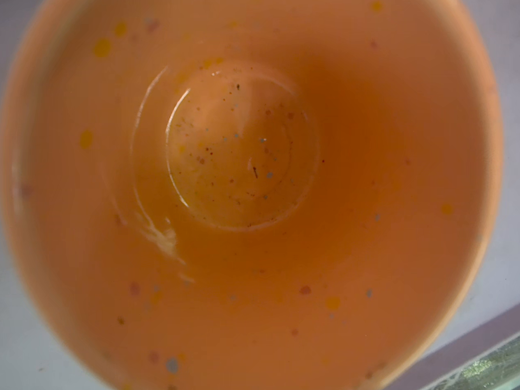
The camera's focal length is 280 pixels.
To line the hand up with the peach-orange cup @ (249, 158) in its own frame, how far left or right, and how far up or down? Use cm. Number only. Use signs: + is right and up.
(-0.8, 4.0)
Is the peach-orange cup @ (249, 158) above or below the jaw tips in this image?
above
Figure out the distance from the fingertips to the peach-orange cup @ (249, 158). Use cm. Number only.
6.7
